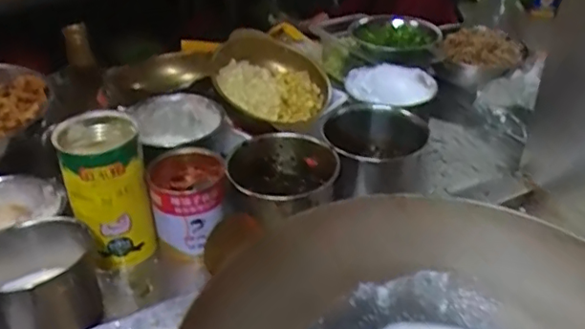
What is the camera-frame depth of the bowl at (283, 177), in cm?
78.0
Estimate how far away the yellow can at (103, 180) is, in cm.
73.2
